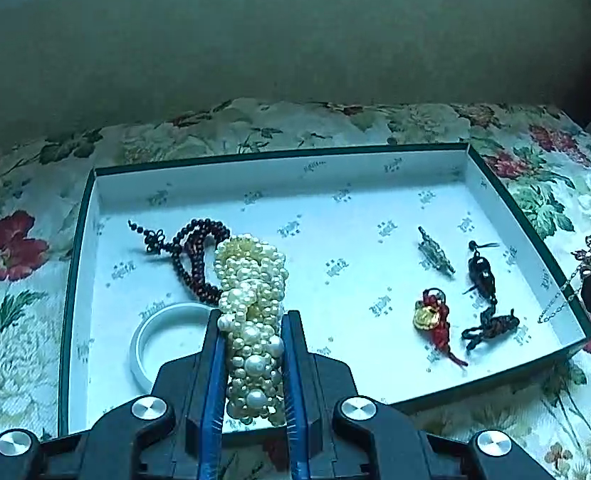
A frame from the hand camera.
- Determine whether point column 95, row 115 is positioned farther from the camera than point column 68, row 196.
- yep
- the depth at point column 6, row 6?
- ~0.282m
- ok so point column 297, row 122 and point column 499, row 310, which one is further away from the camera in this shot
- point column 297, row 122
